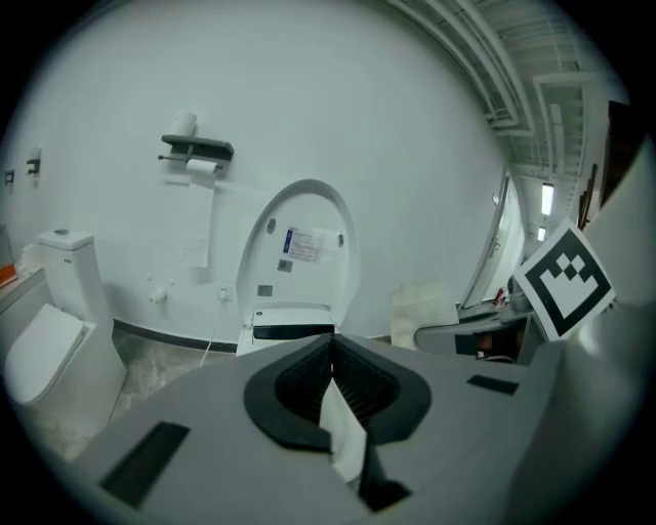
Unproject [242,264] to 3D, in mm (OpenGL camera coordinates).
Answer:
(-238, -6, -396)

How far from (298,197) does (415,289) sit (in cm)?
47.3

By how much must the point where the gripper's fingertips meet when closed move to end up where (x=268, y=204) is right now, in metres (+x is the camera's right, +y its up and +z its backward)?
(-0.186, 0.222, -0.314)

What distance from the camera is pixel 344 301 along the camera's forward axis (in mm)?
608

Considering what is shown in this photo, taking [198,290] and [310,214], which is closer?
[310,214]

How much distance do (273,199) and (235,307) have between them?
594mm

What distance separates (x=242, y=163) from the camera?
0.51 meters

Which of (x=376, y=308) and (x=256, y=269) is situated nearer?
(x=256, y=269)

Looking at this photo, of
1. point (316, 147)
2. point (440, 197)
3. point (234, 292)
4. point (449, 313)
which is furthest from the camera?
point (440, 197)

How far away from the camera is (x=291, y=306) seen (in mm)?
563

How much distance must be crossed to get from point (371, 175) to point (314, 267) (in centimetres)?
54.4

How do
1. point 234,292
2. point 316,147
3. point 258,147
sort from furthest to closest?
1. point 234,292
2. point 316,147
3. point 258,147

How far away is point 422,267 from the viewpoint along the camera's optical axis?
3.556 ft

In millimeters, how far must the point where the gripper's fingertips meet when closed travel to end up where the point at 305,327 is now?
458

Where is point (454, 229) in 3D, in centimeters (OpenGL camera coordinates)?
(106.9, 27.6, -108.2)

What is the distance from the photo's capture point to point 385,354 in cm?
7.6

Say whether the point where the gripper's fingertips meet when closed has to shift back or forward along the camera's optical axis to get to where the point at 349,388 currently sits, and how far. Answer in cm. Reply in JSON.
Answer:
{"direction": "back", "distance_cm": 2.5}

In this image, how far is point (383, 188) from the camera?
74.9 cm

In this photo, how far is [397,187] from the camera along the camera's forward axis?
0.77m

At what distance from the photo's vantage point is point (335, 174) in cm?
64.9

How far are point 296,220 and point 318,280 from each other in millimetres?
233

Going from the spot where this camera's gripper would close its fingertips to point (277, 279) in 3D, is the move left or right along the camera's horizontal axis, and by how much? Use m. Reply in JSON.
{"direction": "left", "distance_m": 0.184}

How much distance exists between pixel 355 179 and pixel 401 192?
0.31 m

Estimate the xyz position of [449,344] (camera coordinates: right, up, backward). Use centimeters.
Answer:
(11.2, -7.7, -11.2)

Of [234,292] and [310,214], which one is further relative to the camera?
[234,292]

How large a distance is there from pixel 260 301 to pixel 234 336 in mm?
506

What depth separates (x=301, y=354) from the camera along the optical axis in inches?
3.08
